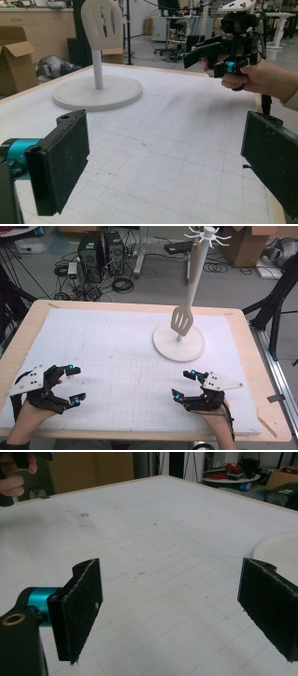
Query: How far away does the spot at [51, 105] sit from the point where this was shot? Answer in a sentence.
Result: Relative to the camera, the spot at [51, 105] sits at a depth of 42.1 cm.
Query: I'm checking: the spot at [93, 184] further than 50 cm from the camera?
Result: no
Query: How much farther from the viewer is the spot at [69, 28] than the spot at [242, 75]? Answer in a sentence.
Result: The depth of the spot at [69, 28] minus the depth of the spot at [242, 75] comes out to 279.1 cm.
